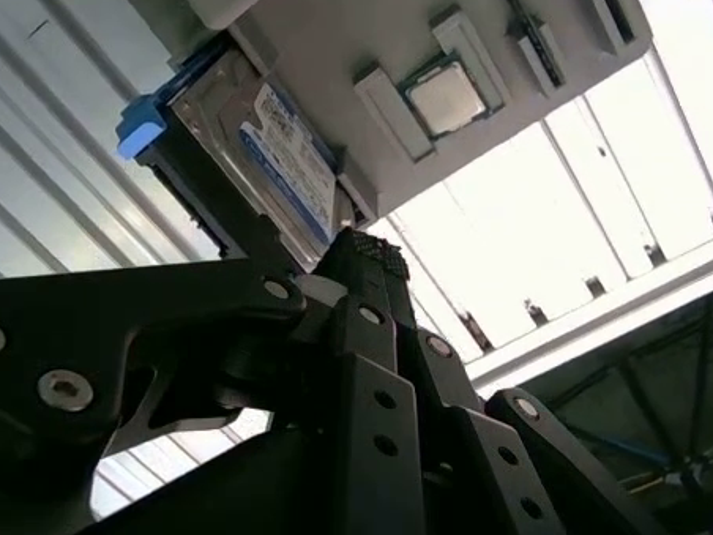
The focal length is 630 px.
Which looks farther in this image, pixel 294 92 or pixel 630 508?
pixel 294 92

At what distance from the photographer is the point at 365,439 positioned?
8.1 centimetres

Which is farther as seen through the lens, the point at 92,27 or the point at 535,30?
the point at 92,27

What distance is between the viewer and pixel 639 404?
4.722 feet

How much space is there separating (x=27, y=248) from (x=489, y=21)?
12.14 inches

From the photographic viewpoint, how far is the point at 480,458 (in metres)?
0.089

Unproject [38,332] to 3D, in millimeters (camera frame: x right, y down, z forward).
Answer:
(-40, 8, 76)

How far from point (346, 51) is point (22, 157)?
20.1 centimetres

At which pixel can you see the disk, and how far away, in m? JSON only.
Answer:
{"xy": [287, 166], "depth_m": 0.266}

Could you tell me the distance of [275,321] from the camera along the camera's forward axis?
10.6 cm

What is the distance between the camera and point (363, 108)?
13.47 inches

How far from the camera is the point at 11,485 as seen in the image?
0.217ft

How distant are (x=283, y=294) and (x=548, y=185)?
29.6 centimetres

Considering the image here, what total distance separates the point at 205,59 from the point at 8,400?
8.88 inches

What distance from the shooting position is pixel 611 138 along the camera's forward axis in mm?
362

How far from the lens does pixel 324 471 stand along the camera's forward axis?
0.255 feet

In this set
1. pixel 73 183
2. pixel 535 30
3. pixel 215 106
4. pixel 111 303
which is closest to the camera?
pixel 111 303

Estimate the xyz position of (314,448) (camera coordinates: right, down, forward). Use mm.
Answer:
(-6, 25, 85)
